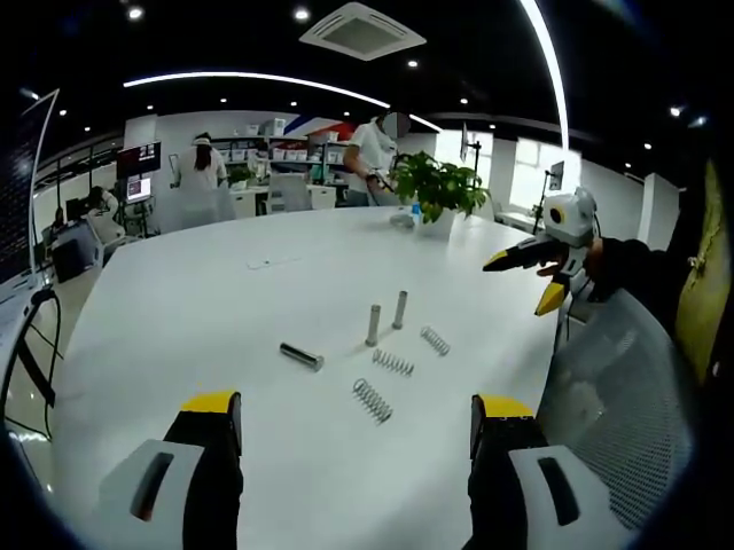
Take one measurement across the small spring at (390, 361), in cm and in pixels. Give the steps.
Physical size ≈ 5.4 cm
Opposite edges: (373, 354), (412, 371)
Size in the image = √((412 − 373)² + (371 − 354)²) = 43 px
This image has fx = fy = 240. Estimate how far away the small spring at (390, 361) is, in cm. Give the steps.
Distance = focal length × physical size / size in the image = 240 × 5.4 / 43 = 30.1 cm
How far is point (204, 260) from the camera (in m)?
0.535
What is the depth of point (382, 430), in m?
0.204
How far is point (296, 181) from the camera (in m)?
2.437
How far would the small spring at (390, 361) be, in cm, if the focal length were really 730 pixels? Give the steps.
Distance = focal length × physical size / size in the image = 730 × 5.4 / 43 = 91.7 cm
